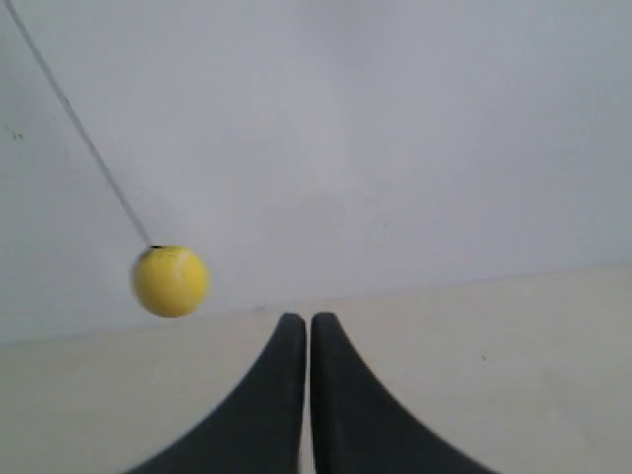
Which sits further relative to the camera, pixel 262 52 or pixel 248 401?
pixel 262 52

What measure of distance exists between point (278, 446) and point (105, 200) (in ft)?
2.28

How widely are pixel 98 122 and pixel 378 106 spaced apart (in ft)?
1.22

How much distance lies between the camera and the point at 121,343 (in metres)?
0.76

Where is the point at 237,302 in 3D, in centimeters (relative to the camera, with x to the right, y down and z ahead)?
(-11.4, 12.7, 71.9)

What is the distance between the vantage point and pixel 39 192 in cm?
69.9

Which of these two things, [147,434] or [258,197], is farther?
[258,197]

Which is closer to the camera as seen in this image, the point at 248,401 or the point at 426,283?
the point at 248,401

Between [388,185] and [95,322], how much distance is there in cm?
50.1

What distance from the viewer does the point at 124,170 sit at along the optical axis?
671mm

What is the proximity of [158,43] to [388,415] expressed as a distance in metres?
0.62

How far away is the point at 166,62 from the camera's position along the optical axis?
61.6cm

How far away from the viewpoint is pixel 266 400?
0.255 feet

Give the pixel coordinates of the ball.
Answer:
(170, 281)

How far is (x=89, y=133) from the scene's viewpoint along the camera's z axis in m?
0.66

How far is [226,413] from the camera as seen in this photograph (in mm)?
75

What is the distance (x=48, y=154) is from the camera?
67.8cm

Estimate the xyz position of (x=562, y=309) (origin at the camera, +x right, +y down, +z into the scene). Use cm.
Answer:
(29.1, 10.9, 57.6)
